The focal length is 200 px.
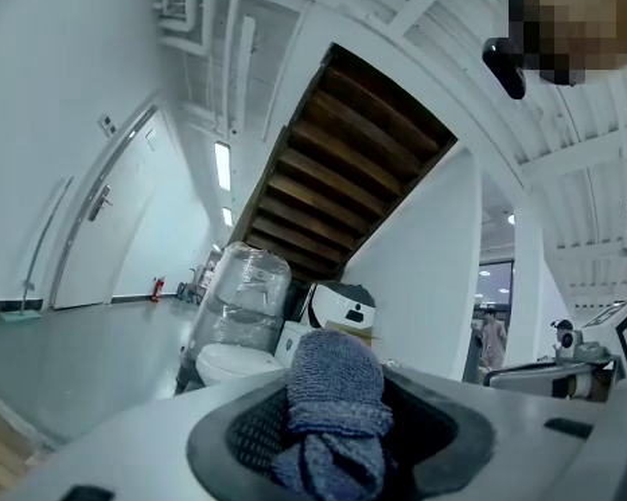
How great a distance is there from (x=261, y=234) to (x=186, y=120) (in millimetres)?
1770

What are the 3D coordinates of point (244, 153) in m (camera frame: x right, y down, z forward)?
(-1.046, -1.448, 2.883)

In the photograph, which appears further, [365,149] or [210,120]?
[210,120]

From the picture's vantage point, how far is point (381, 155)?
5.628ft

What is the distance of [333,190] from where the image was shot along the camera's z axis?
2029mm

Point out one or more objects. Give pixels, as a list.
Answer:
- blue cloth [337, 415]

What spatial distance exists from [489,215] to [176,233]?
7854mm

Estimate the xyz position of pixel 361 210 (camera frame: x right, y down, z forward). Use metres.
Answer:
(0.508, -0.442, 2.134)

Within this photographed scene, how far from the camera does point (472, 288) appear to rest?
103.2cm

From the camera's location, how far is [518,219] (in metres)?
1.466

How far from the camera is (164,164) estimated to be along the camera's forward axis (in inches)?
87.82

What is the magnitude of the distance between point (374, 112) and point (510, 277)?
7.339 meters

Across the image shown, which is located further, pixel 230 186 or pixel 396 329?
pixel 230 186

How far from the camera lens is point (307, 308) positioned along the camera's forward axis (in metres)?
1.622

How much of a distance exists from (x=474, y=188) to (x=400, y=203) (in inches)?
29.31

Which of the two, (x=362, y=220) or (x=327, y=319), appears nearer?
(x=327, y=319)

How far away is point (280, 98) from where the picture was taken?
165.4cm

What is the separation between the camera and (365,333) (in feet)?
4.368
